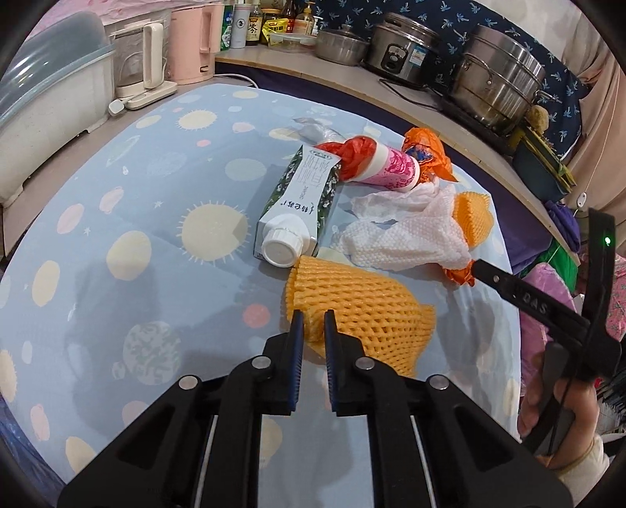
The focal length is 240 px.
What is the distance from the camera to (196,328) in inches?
6.25

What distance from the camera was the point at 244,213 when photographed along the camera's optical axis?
0.225 metres

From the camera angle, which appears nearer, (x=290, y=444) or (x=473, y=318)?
(x=290, y=444)

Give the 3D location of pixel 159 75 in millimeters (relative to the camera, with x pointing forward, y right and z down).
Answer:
(350, -355, -410)

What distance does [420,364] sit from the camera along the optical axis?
18.2cm

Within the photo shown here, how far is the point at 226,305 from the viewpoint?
174 mm

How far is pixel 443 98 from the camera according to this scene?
0.543 m

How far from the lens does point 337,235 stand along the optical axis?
237mm

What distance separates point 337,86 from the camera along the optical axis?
46.8 centimetres

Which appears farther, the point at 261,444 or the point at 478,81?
the point at 478,81

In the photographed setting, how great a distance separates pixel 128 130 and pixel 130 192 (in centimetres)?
17.6

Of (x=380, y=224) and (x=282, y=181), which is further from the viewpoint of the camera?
(x=380, y=224)

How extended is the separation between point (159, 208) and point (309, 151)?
0.535ft

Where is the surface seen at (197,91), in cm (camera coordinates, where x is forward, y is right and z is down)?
(37.2, -24.0, -33.7)

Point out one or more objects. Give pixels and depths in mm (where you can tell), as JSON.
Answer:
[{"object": "net", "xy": [364, 309]}, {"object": "worktop", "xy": [117, 219], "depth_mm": 185}]

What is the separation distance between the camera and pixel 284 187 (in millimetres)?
193

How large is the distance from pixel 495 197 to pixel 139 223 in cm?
78.2

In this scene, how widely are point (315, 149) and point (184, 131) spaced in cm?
21.2
